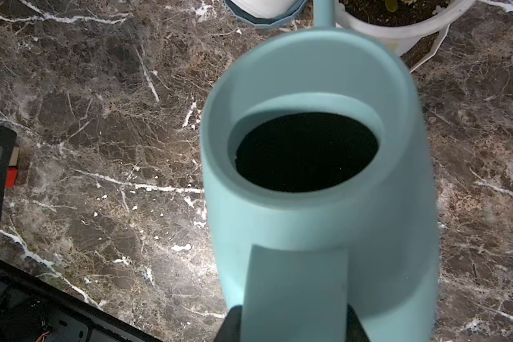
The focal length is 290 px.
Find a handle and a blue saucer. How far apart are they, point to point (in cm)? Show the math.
Handle: pixel (292, 337), depth ≈ 7.0 cm
Blue saucer: pixel (257, 22), depth ≈ 40.0 cm
Gap in the image plane ≈ 20.9 cm
Depth gap = 40.0 - 7.0 = 33.0 cm
Straight-line distance = √(gap in the image plane² + depth gap²) = √(20.9² + 33.0²) = 39.1 cm
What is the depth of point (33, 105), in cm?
47.4
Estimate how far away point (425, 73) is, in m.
0.38
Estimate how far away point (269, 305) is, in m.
0.07
